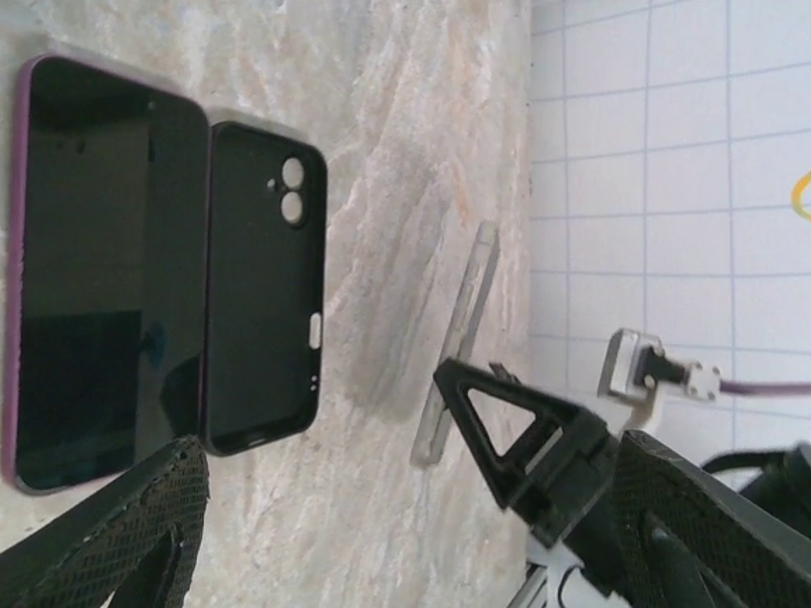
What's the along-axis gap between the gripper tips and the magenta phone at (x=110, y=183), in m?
0.12m or so.
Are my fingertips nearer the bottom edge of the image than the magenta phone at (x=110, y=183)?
Yes.
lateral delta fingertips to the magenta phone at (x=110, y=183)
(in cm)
I'd say 11cm to the left.
